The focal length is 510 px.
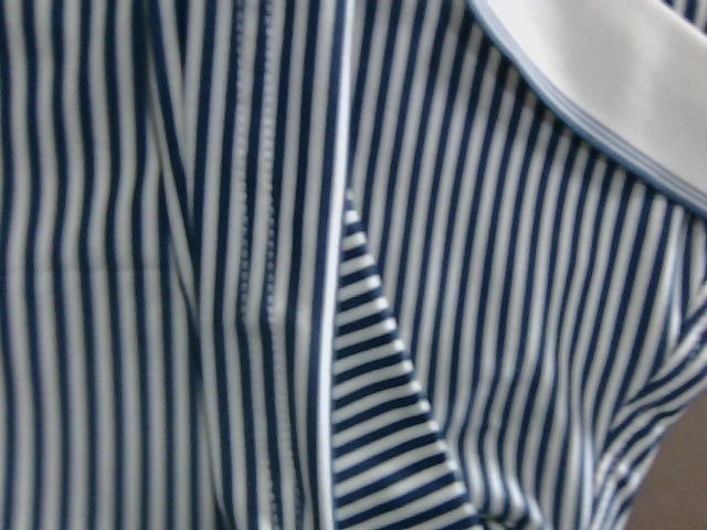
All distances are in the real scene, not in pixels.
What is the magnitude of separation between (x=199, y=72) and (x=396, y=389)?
0.094m

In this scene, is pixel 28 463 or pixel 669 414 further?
pixel 669 414

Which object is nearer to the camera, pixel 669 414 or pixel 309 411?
pixel 309 411

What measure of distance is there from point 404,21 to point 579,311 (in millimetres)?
93

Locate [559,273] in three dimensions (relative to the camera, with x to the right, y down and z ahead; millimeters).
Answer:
(57, 3, 143)

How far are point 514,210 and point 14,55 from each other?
0.424ft

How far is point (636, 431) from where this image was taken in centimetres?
15.4

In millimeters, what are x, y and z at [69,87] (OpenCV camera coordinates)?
(-67, -41, 120)

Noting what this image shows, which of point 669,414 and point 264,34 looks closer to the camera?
point 264,34

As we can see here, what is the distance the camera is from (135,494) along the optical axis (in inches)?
5.18

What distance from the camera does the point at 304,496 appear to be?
131 mm

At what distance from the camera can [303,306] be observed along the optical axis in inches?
4.96

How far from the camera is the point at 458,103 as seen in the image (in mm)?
135

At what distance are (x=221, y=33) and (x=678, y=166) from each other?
12.7cm

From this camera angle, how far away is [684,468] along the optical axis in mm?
157

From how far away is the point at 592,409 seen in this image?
15.0 centimetres

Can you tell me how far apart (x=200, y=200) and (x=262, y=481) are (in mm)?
73

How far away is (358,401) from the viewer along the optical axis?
138 millimetres

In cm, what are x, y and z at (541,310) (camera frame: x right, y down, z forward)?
(5.3, 1.3, 14.3)

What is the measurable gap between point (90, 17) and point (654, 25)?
0.144 meters

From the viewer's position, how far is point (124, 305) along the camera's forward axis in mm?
127
